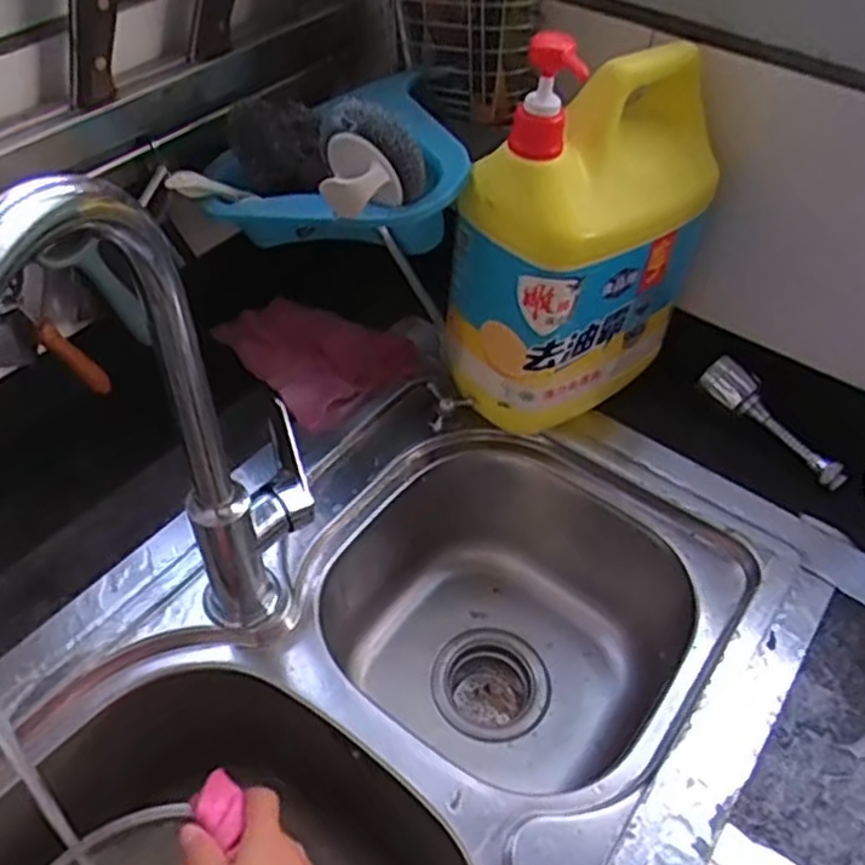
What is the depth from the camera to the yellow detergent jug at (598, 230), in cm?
64.0
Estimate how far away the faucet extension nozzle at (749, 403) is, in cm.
72.3
